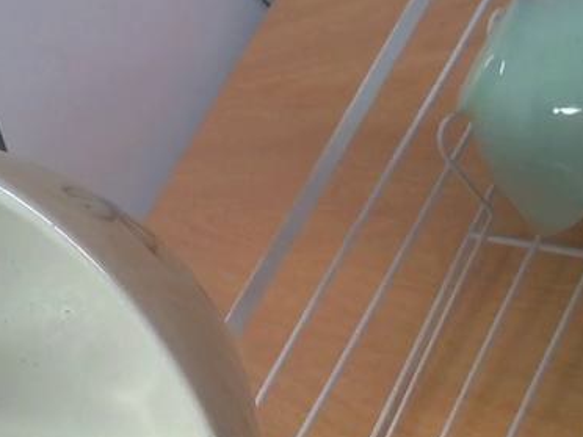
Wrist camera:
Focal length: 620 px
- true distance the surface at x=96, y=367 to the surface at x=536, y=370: 228 millimeters
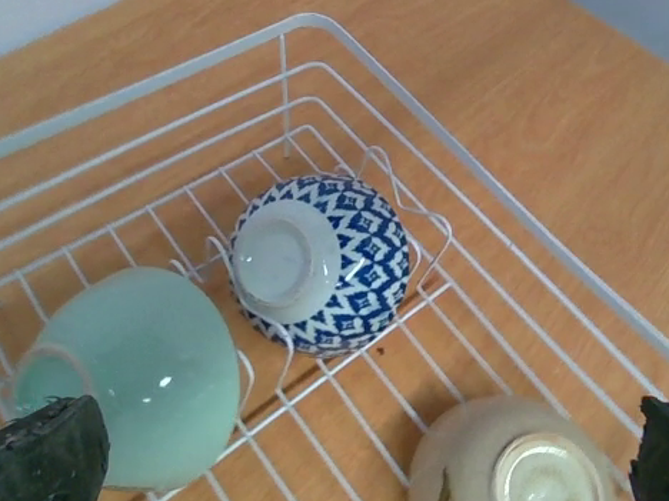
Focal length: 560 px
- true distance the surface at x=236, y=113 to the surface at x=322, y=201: 199 millimeters
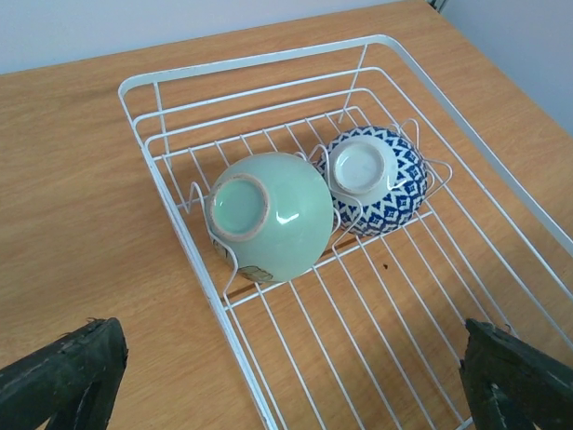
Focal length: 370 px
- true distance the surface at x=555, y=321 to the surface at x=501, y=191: 177 millimeters
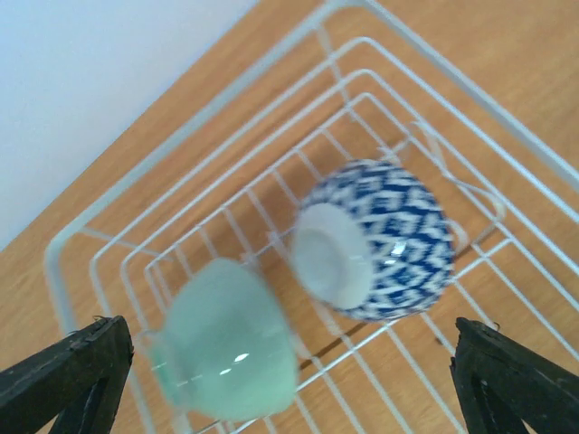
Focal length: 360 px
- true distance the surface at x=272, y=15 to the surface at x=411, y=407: 423 millimeters
